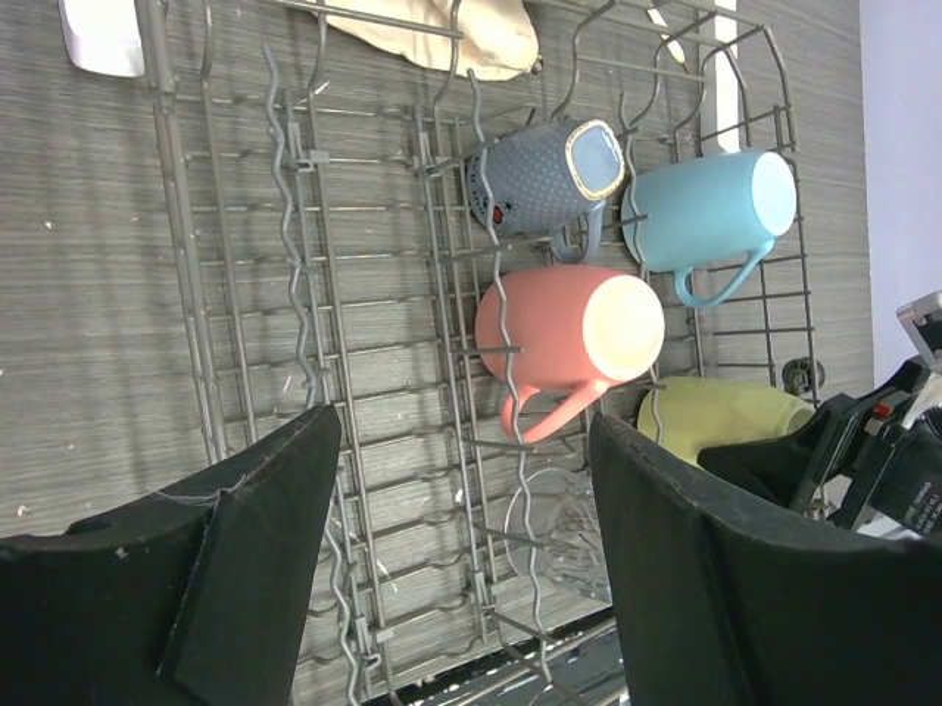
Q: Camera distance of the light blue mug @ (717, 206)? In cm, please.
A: 39.8 centimetres
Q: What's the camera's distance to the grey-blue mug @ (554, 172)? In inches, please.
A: 12.9 inches
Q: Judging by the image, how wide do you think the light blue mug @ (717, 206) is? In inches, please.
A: 4.6 inches
